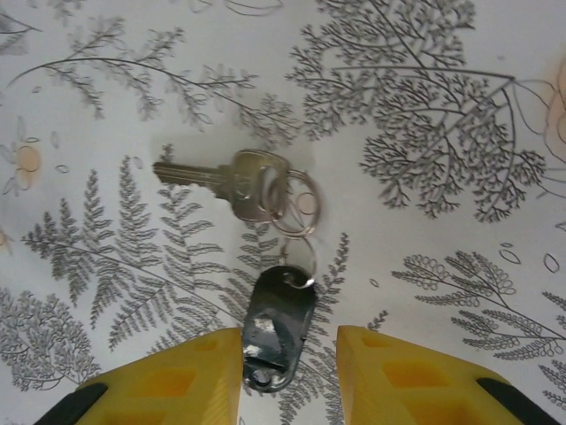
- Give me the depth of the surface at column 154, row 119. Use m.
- ~0.128m
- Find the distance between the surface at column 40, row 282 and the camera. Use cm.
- ~15.7cm
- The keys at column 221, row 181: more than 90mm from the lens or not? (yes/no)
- yes
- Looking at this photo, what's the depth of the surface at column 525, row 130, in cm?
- ~9.4cm
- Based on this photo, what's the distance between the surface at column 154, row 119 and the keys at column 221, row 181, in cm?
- ~3.6cm
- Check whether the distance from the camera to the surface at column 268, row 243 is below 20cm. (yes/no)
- yes
